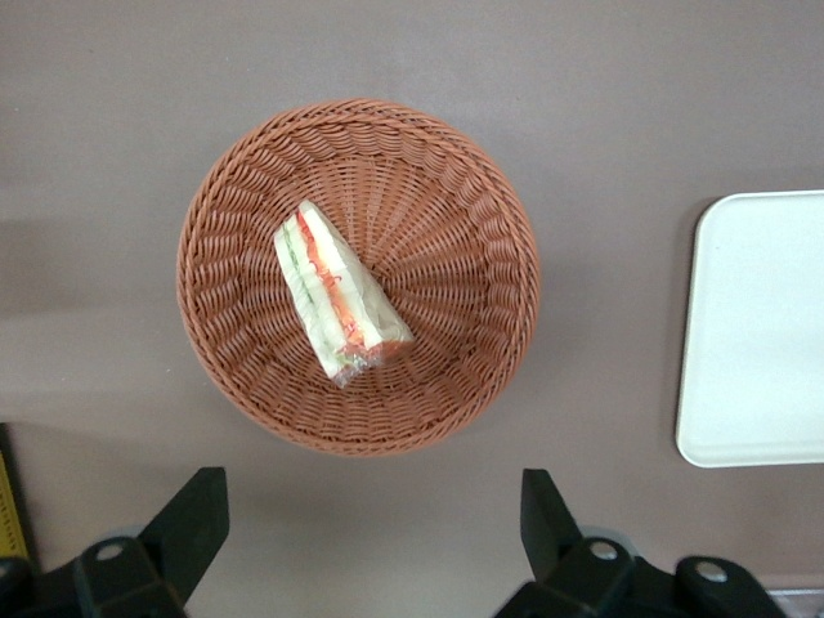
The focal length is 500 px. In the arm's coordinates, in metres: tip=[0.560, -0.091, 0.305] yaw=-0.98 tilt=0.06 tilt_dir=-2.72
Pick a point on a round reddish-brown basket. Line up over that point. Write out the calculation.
Round reddish-brown basket: at (421, 205)
Spot straight below the gripper: (403, 301)
Gap right in the picture ≈ 0.017 m
Gap up in the picture ≈ 0.083 m
Picture right, in the arm's axes = (cos(yaw), sin(yaw)) = (cos(-0.98), sin(-0.98)) = (0.557, -0.830)
Picture up, in the arm's axes = (-sin(yaw), cos(yaw)) = (0.830, 0.557)
Move = gap right × picture right + gap up × picture up = 0.017 × (0.557, -0.830) + 0.083 × (0.830, 0.557) = (0.078, 0.032) m
Target = tip + move = (0.560, -0.091) + (0.078, 0.032) = (0.638, -0.059) m
Length of the move = √(0.078² + 0.032²) = 0.084 m
Lined up already (within 0.02 m)? 0.084 ≥ 0.02, so no
